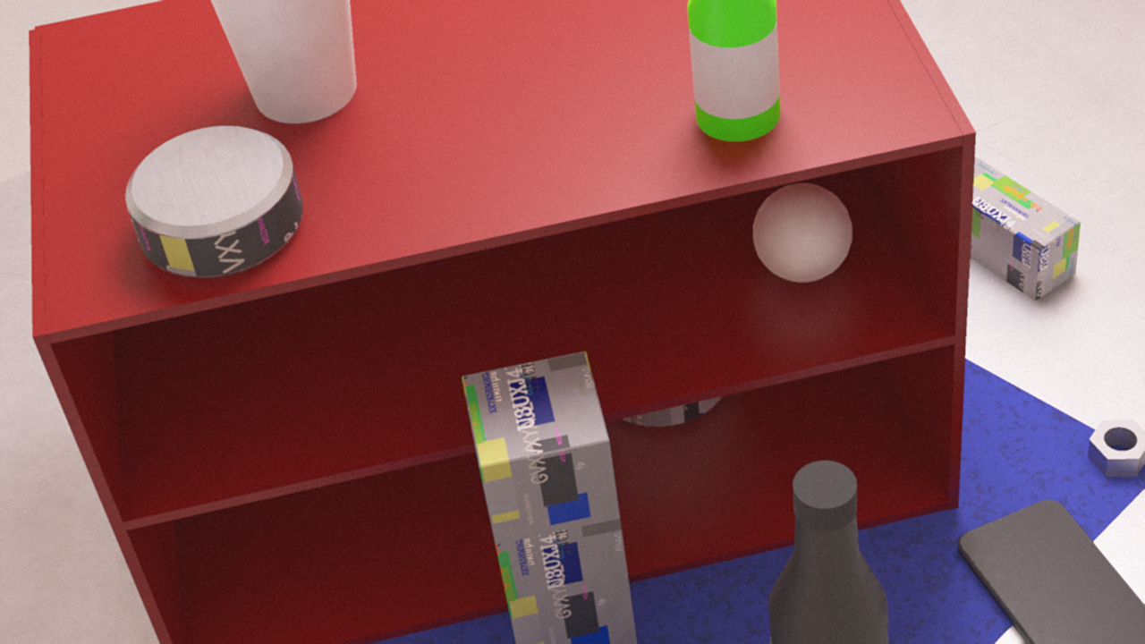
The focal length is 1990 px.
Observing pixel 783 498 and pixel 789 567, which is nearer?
pixel 789 567

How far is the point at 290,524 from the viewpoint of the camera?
4.127 feet

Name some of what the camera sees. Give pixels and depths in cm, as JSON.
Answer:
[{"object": "ball", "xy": [802, 233], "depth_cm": 111.7}, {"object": "can", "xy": [215, 201], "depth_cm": 98.3}]

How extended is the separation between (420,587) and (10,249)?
0.483m

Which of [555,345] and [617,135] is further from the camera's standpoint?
[555,345]

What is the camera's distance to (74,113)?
1107 millimetres

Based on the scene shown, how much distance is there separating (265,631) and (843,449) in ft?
1.230

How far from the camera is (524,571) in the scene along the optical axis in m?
1.067

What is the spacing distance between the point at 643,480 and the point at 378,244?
0.321 m

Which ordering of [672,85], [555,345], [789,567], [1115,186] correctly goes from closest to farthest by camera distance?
[789,567] < [672,85] < [555,345] < [1115,186]

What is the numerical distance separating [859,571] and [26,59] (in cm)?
244.0

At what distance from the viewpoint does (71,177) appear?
1066 mm

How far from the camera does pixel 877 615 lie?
0.991 metres

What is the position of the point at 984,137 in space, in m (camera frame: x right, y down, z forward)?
(0.303, -0.136, 1.466)

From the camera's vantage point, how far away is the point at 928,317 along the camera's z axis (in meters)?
1.127

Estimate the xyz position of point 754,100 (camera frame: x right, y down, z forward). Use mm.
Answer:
(93, -113, 1012)

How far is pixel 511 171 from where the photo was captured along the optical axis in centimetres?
103.1

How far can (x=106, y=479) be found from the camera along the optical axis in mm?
1056
